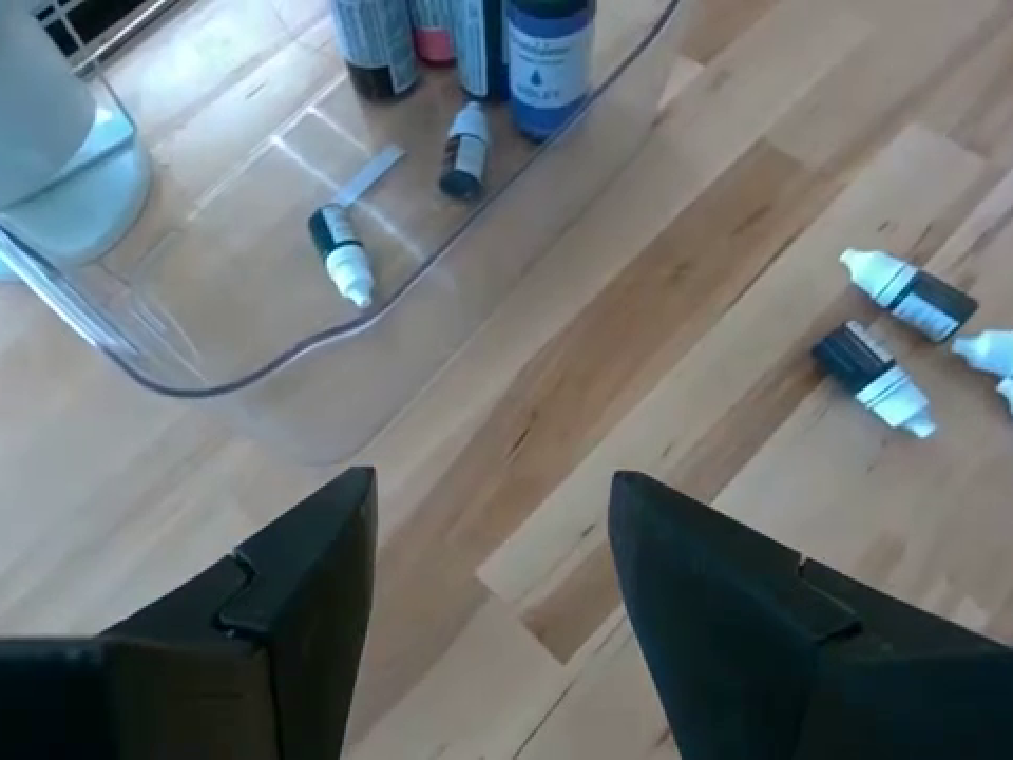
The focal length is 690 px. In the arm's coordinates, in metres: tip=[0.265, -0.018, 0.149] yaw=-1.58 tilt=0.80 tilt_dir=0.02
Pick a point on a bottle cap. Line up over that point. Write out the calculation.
Bottle cap: at (1001, 351)
Going straight down, the gripper lands at: (488, 624)
Error right in the image ≈ 0.193 m
Error up in the image ≈ 0.090 m
Image right, in the arm's axes = (cos(yaw), sin(yaw)) = (cos(-1.58), sin(-1.58)) = (-0.009, -1.000)
Image up, in the arm's axes = (-sin(yaw), cos(yaw)) = (1.000, -0.009)
Move = error right · image right + error up · image up = 0.193 · (-0.009, -1.000) + 0.090 · (1.000, -0.009) = (0.088, -0.194) m
New position = tip + move = (0.265, -0.018) + (0.088, -0.194) = (0.353, -0.212) m
Distance to move = √(0.088² + (-0.194)²) = 0.213 m
Lined up to begin with (within 0.02 m)? 0.213 ≥ 0.02, so no
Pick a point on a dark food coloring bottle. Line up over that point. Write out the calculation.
Dark food coloring bottle: at (851, 355)
Going straight down, the gripper lands at: (488, 624)
Error right in the image ≈ 0.139 m
Error up in the image ≈ 0.090 m
Image right, in the arm's axes = (cos(yaw), sin(yaw)) = (cos(-1.58), sin(-1.58)) = (-0.009, -1.000)
Image up, in the arm's axes = (-sin(yaw), cos(yaw)) = (1.000, -0.009)
Move = error right · image right + error up · image up = 0.139 · (-0.009, -1.000) + 0.090 · (1.000, -0.009) = (0.089, -0.140) m
New position = tip + move = (0.265, -0.018) + (0.089, -0.140) = (0.354, -0.158) m
Distance to move = √(0.089² + (-0.140)²) = 0.166 m
Lined up to begin with (within 0.02 m)? 0.166 ≥ 0.02, so no
